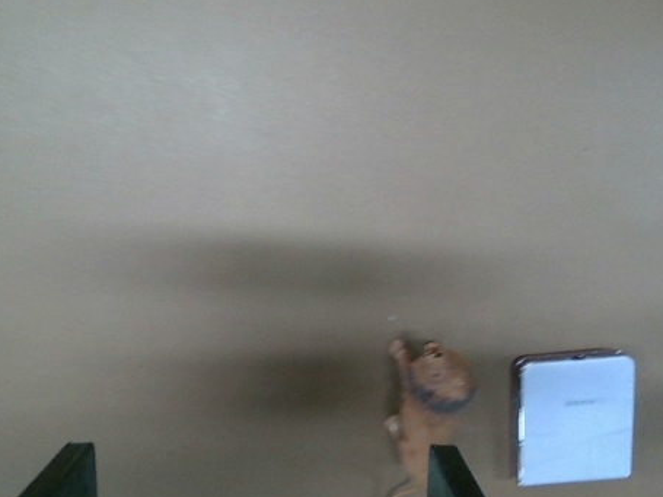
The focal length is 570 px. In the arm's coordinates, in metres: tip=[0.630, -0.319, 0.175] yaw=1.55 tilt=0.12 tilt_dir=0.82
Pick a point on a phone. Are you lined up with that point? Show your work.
Phone: at (571, 397)
Going straight down, the gripper lands at: (255, 297)
Error right in the image ≈ 0.200 m
Error up in the image ≈ -0.073 m
Image right, in the arm's axes = (cos(yaw), sin(yaw)) = (cos(1.55), sin(1.55)) = (0.021, 1.000)
Image up, in the arm's axes = (-sin(yaw), cos(yaw)) = (-1.000, 0.021)
Move = error right · image right + error up · image up = 0.200 · (0.021, 1.000) + (-0.073) · (-1.000, 0.021) = (0.077, 0.198) m
Target = tip + move = (0.630, -0.319) + (0.077, 0.198) = (0.707, -0.121) m
Length of the move = √(0.077² + 0.198²) = 0.212 m
Lined up (within 0.02 m)? 0.212 ≥ 0.02, so no
